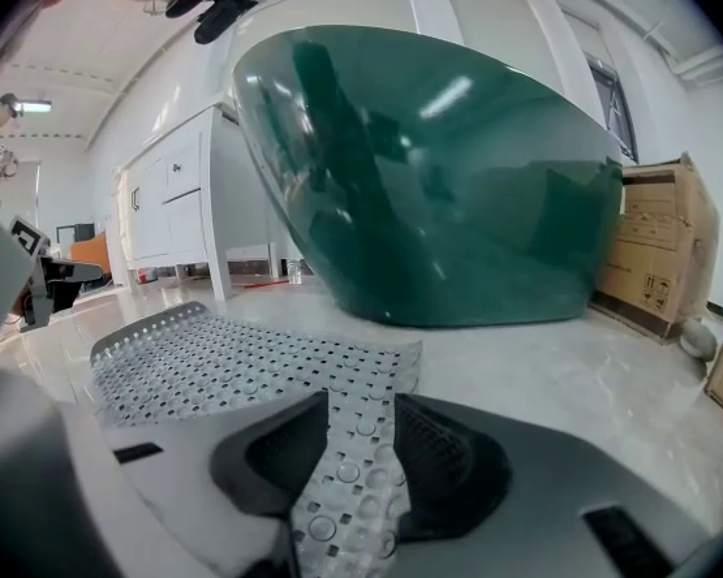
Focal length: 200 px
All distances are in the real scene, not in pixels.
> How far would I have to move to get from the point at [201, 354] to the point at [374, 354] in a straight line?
33.0 centimetres
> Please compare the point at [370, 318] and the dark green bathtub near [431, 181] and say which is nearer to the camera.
The dark green bathtub near [431, 181]
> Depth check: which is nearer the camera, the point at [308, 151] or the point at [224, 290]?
The point at [308, 151]
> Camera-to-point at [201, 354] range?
30.3 centimetres
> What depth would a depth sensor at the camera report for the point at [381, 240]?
34.8 centimetres
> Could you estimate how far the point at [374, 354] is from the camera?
32.4 centimetres
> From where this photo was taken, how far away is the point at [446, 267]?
34.9 centimetres
